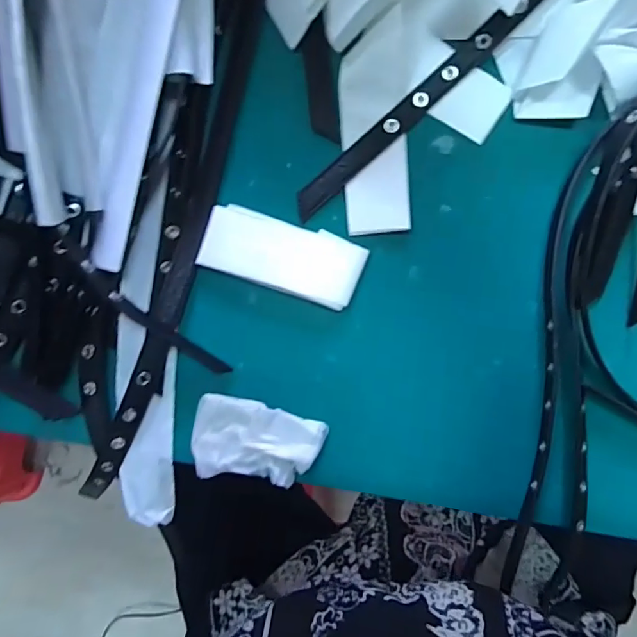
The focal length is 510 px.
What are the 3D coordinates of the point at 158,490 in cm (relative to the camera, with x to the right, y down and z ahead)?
(-13.0, 14.0, 41.3)

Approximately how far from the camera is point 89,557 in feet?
4.474

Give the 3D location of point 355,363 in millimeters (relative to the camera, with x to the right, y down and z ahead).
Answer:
(29, 35, 393)

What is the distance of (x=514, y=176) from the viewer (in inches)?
15.05

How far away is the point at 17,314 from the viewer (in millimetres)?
391

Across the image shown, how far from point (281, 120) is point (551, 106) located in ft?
0.658

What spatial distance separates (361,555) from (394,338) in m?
0.228

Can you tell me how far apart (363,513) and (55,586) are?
118.6cm

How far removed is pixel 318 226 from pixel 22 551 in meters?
1.349

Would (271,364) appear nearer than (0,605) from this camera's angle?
Yes

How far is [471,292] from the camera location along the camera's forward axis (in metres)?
0.389

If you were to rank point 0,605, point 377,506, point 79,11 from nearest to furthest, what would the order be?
point 79,11 < point 377,506 < point 0,605

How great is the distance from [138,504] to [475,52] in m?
0.441

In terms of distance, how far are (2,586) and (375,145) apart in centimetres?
148.3

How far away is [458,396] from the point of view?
15.45 inches

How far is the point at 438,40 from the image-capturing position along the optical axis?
1.247ft

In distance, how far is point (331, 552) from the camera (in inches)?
19.63

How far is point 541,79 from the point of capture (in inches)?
14.12

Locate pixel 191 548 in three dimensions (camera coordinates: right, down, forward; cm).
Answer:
(-14.4, 26.1, 57.6)

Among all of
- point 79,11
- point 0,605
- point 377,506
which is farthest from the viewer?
point 0,605

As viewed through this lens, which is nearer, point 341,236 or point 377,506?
point 341,236

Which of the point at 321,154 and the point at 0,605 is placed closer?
the point at 321,154

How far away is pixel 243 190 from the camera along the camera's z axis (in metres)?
0.394
